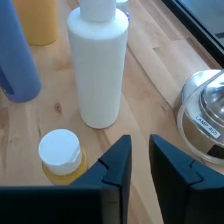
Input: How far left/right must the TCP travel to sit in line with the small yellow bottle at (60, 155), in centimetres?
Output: Around 5.3cm left.
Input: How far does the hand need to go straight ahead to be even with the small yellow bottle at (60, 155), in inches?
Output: Close to 0.7in.
